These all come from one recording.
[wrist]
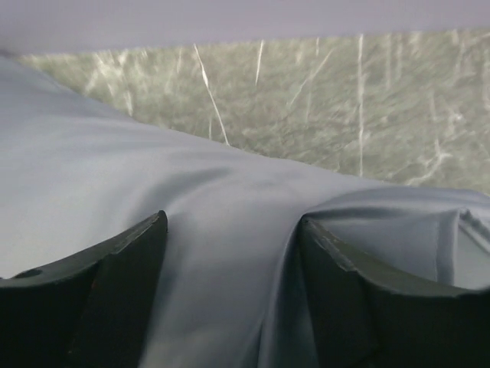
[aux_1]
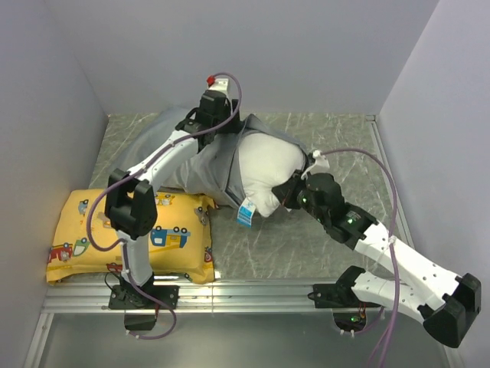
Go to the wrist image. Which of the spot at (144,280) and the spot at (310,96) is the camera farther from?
Farther: the spot at (310,96)
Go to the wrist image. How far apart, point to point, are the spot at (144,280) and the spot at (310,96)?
Best guess: 0.348 meters.
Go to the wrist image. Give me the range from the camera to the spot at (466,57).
Around 0.454 meters.
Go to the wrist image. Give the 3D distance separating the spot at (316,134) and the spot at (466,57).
My estimate is 0.285 meters.
